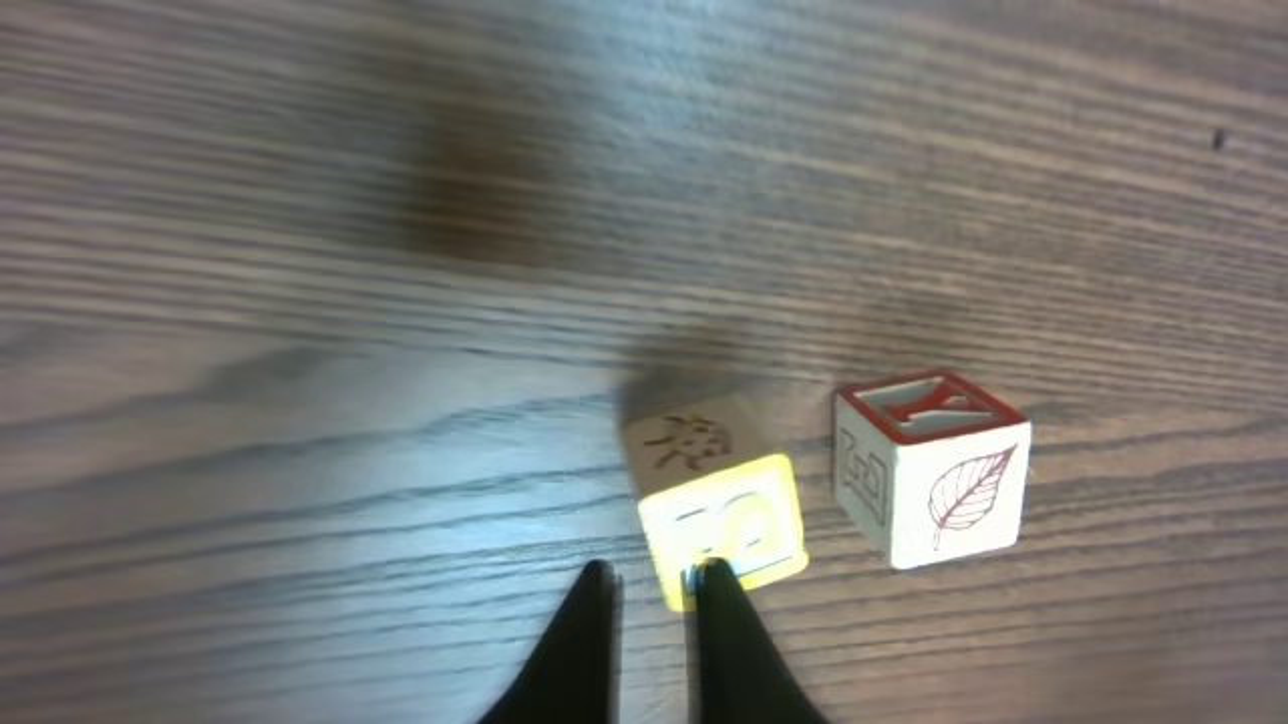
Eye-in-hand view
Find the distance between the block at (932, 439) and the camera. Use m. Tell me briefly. The block at (932, 439) sits about 0.129 m away.
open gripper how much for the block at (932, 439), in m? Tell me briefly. Just about 0.040 m.
